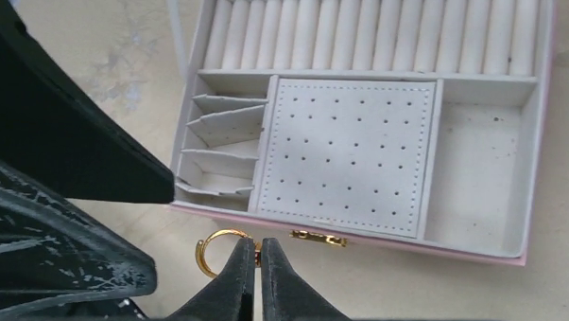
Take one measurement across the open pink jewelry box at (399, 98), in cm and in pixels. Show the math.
Physical size ≈ 22.5 cm
Endpoints: (189, 69), (543, 118)
Size in pixels = √((543 - 189)² + (118 - 69)²) = 357 px
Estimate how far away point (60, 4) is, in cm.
47.4
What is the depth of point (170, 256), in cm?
37.7
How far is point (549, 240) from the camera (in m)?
0.279
